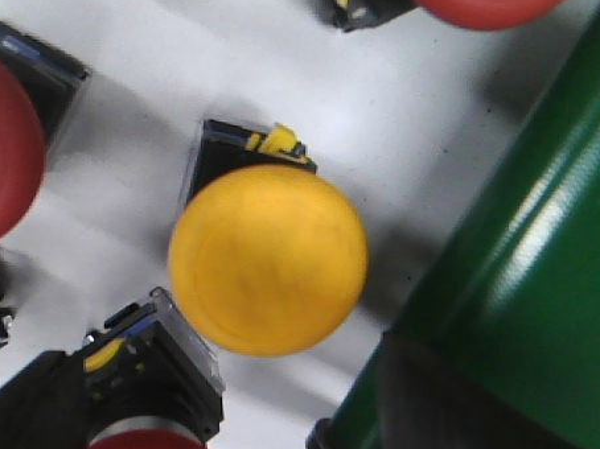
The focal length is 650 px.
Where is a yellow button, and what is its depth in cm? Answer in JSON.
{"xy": [270, 244], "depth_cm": 11.9}
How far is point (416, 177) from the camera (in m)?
0.196
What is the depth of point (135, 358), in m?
0.163
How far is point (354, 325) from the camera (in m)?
0.210
